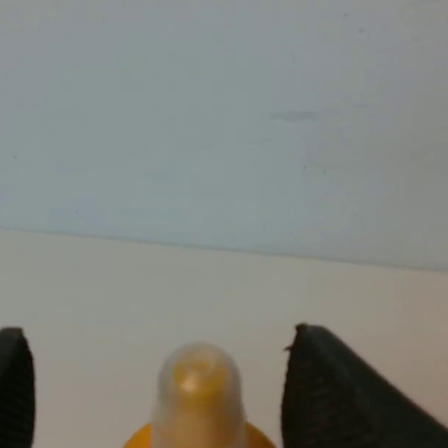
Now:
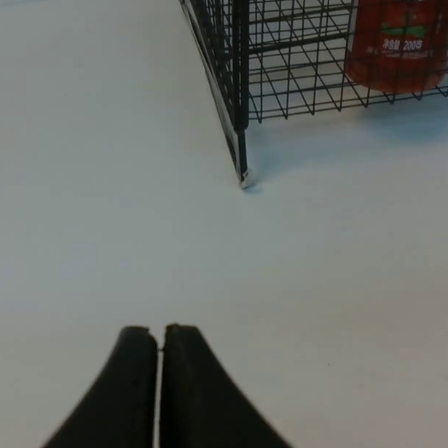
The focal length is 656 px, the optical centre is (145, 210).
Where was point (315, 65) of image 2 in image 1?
out of view
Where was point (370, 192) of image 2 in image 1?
out of view
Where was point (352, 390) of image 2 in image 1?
out of view
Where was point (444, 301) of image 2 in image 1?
out of view
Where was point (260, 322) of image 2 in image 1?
out of view
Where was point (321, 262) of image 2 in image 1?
out of view
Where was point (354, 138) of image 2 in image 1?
out of view
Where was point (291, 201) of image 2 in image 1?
out of view
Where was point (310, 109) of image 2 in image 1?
out of view
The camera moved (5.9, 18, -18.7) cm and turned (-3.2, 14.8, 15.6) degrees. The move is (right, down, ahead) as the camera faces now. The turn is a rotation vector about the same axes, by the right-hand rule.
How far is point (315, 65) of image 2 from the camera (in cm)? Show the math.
Match in image 1: out of view, so can't triangulate
Estimated depth ≈ 41.2 cm
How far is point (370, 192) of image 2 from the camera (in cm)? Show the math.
Match in image 1: out of view, so can't triangulate
Estimated depth ≈ 35.0 cm
